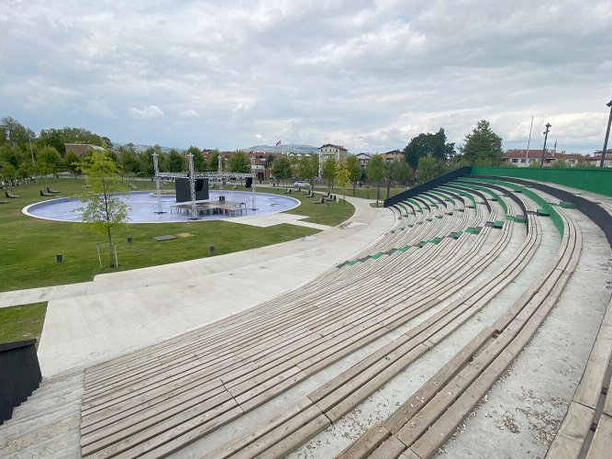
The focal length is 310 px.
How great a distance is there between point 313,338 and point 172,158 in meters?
68.8

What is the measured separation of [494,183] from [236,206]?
26.5 metres

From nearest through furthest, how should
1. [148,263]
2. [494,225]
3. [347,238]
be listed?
1. [494,225]
2. [148,263]
3. [347,238]

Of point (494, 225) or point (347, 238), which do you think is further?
point (347, 238)

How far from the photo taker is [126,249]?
19.9 meters

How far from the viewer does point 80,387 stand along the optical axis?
608 centimetres

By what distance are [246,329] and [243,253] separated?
11784 mm

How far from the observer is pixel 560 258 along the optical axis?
7.63 metres

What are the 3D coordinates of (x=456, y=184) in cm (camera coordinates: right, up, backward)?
(1618, 478, -3322)

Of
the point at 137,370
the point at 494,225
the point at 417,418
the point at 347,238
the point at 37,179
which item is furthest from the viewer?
the point at 37,179

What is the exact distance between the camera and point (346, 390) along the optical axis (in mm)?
3879

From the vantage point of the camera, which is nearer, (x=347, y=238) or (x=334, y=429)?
(x=334, y=429)

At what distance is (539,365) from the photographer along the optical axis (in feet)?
13.3

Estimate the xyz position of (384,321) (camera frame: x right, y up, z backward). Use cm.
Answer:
(151, -177, -593)

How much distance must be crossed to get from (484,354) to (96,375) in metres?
7.34

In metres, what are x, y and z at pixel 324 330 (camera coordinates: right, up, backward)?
(0.36, -1.97, -6.04)

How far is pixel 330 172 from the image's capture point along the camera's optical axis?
49440 millimetres

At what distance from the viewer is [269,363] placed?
16.2ft

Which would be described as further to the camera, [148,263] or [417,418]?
[148,263]

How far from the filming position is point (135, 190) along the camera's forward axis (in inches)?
2216

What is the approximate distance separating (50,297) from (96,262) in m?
5.03

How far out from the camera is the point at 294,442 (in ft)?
10.3

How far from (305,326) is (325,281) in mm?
5685
